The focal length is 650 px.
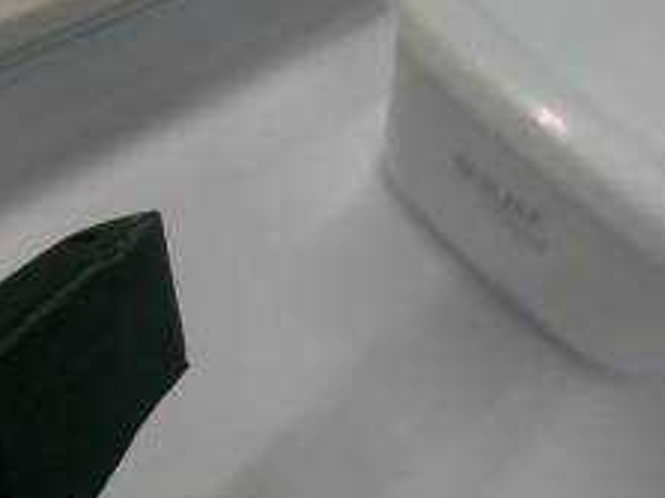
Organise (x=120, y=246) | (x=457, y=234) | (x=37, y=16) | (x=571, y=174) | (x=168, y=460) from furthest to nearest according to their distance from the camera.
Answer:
(x=37, y=16), (x=457, y=234), (x=168, y=460), (x=571, y=174), (x=120, y=246)

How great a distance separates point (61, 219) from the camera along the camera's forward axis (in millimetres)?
175

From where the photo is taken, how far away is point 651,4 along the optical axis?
0.133 metres

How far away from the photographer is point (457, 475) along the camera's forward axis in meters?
0.142

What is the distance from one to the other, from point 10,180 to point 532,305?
0.138 metres

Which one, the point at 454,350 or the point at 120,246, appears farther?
the point at 454,350

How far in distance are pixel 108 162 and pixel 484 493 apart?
0.424 feet

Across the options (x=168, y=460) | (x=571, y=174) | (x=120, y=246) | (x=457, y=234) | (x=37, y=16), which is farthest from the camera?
(x=37, y=16)

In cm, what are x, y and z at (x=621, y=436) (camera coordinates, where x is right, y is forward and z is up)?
(7.0, 14.8, -4.6)

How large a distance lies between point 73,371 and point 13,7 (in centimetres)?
15.4

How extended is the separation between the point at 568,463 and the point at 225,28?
16.7 centimetres

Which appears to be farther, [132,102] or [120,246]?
[132,102]

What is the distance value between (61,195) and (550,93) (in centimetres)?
12.6

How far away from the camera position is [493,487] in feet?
0.463

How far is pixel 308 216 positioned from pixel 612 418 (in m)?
0.095

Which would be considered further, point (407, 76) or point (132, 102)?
point (132, 102)

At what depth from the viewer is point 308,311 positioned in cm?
16.3

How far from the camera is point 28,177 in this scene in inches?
7.15

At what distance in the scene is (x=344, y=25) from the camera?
22.1 cm

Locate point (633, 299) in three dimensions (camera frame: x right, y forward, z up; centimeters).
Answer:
(6.4, 12.9, -1.1)

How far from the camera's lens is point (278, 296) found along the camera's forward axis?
0.543ft

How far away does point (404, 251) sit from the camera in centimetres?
17.4

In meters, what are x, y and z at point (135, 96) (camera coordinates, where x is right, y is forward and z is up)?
(-0.056, 0.199, 0.044)
